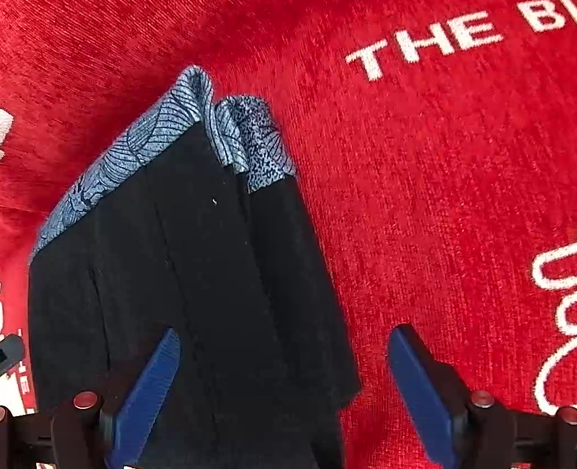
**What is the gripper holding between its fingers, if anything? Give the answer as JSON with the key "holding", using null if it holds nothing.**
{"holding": null}

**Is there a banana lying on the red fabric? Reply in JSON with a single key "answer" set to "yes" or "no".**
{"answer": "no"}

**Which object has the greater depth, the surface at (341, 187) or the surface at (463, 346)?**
the surface at (341, 187)

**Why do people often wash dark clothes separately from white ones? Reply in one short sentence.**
Dye from dark clothes can run and stain the white ones.

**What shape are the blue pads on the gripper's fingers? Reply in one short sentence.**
The blue pads are long and narrow, like slim strips.

